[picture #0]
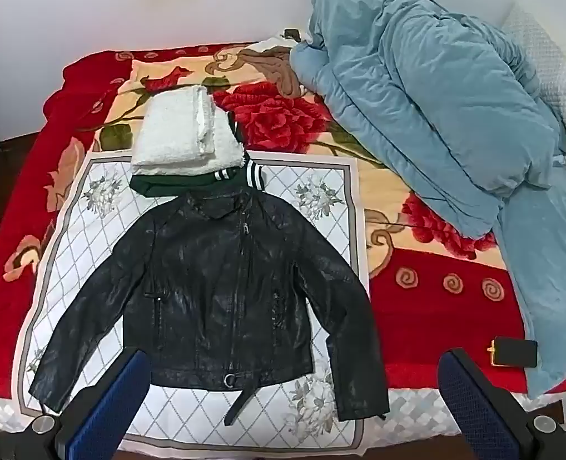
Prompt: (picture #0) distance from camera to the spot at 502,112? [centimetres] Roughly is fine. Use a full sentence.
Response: Looking through the camera, the spot at 502,112 is about 80 cm away.

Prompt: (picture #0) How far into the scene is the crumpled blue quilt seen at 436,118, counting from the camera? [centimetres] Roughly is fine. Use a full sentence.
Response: From where the picture was taken, the crumpled blue quilt seen at 436,118 is about 90 cm away.

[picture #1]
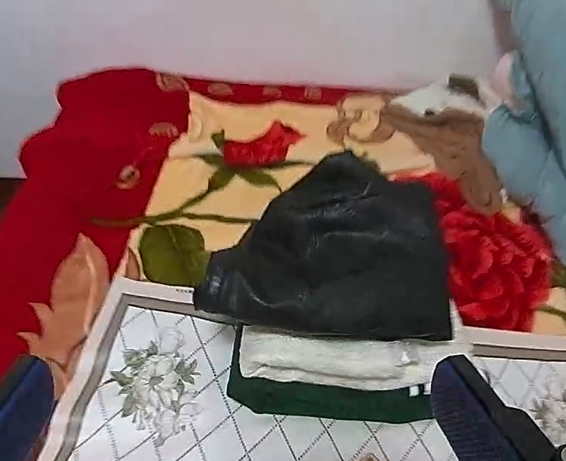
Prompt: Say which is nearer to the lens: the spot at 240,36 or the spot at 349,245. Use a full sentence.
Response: Of the spot at 240,36 and the spot at 349,245, the camera is closer to the spot at 349,245.

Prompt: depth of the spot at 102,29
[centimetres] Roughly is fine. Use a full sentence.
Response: The estimated depth of the spot at 102,29 from the camera is 108 cm.

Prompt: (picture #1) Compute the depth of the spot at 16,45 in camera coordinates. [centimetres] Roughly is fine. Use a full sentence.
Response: Measured from the camera, the spot at 16,45 is 109 cm away.

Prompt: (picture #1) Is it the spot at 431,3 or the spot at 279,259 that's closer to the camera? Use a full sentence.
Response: Depth-wise, of the spot at 431,3 and the spot at 279,259, the nearer is the spot at 279,259.

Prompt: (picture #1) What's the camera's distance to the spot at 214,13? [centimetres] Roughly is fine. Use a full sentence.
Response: Measured from the camera, the spot at 214,13 is 105 cm away.

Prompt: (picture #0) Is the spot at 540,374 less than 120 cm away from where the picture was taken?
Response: Yes.

